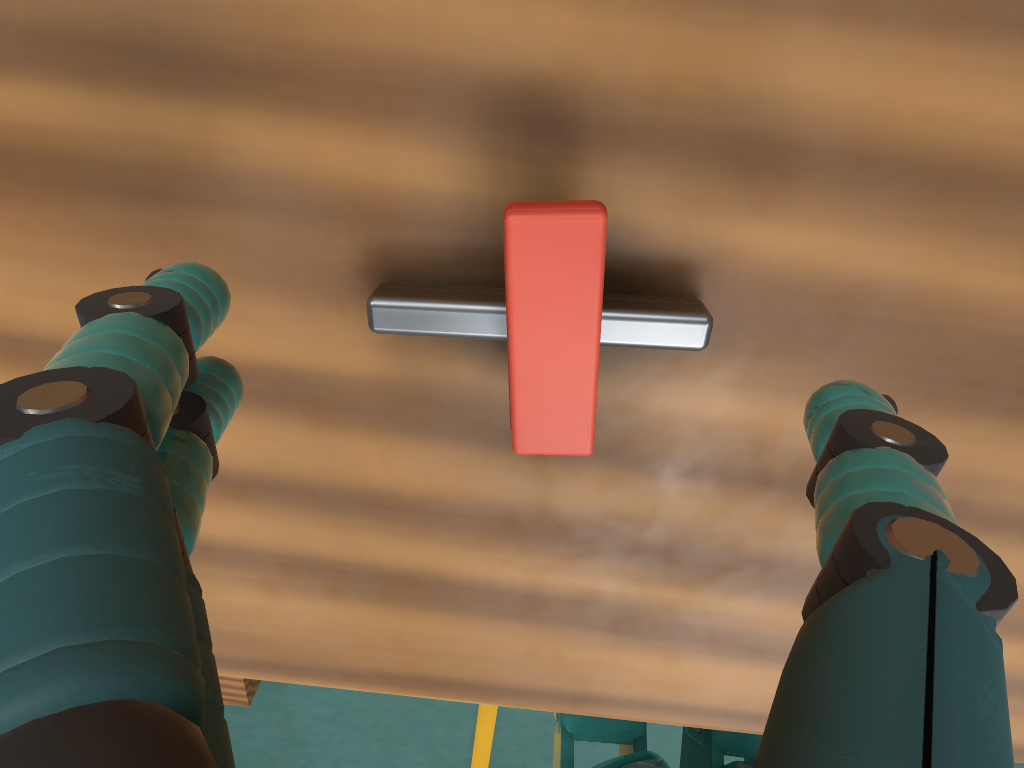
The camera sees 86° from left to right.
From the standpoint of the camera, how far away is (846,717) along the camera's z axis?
0.05 meters

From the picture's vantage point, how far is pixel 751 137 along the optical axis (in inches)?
5.71

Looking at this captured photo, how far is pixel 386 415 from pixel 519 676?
0.513 feet

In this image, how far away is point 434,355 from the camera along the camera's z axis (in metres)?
0.18

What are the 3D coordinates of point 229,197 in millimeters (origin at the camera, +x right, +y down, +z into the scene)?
(-82, -54, 159)

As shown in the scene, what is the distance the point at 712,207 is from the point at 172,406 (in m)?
0.14

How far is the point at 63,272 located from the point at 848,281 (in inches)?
9.49

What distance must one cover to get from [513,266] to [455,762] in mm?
2271

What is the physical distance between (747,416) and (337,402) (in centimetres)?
14.1

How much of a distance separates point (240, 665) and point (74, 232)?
0.701 ft

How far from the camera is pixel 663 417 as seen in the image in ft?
0.62

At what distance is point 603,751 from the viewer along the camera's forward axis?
185.8 centimetres

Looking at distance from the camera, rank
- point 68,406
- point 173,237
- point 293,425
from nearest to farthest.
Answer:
1. point 68,406
2. point 173,237
3. point 293,425

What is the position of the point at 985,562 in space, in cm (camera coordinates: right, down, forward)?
(6.4, 2.4, 7.5)

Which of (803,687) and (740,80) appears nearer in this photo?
(803,687)

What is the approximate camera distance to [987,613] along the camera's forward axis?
68 millimetres

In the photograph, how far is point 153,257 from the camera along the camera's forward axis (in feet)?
0.56

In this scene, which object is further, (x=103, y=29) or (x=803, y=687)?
(x=103, y=29)

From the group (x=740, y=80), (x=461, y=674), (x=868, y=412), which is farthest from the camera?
(x=461, y=674)

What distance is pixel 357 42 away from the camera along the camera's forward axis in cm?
13.9

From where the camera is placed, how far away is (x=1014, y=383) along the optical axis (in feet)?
0.58

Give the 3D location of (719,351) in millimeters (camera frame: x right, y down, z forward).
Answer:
(66, -10, 176)

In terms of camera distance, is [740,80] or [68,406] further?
[740,80]
